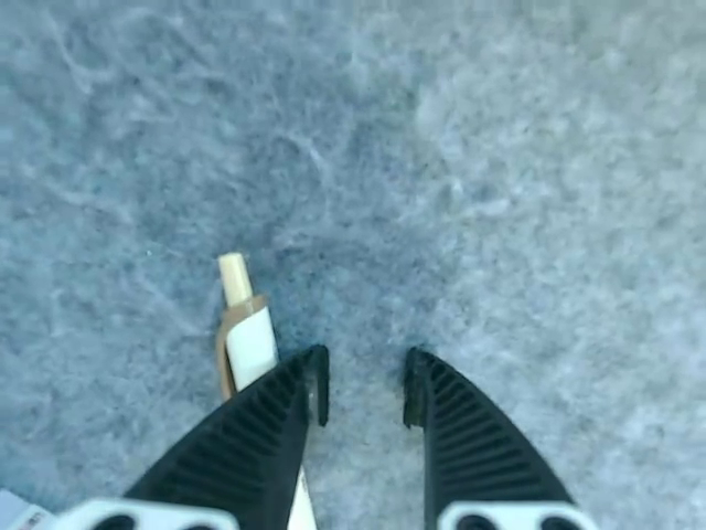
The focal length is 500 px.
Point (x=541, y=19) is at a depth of 0.11 metres.
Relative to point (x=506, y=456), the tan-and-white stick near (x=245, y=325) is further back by 0.03 metres.
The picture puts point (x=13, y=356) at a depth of 0.12 metres.
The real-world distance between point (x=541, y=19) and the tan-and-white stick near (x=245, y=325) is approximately 0.10 metres.
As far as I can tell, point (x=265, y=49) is 0.11 metres from the camera.
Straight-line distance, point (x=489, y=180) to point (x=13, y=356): 0.12 metres.
